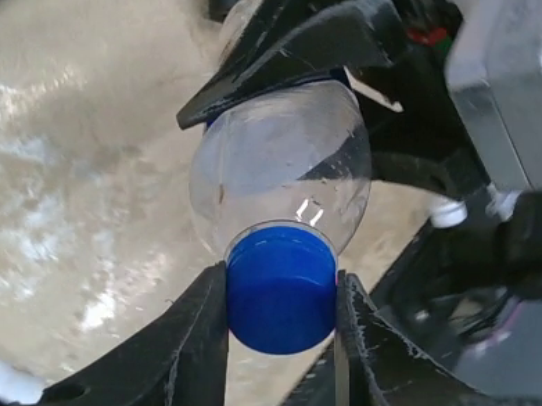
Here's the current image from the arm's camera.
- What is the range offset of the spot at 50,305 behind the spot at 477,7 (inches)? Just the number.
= 7.0
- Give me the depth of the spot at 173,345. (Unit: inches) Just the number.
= 3.6
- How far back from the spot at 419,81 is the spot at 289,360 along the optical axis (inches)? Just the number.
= 8.9
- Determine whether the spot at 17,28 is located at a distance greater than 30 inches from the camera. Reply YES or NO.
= NO.
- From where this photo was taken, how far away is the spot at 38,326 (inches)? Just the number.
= 12.2
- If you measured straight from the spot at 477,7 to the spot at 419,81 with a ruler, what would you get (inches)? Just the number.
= 1.8
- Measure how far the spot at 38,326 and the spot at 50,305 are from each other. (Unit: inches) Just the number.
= 0.5
